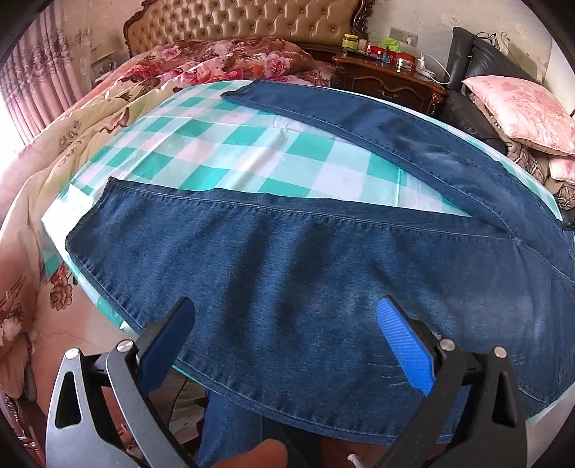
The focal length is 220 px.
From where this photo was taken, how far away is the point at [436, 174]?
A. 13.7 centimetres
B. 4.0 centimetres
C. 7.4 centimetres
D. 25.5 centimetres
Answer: D
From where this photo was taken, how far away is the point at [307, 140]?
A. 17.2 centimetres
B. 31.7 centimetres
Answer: B
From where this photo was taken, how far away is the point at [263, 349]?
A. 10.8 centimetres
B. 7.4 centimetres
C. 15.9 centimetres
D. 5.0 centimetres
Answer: C
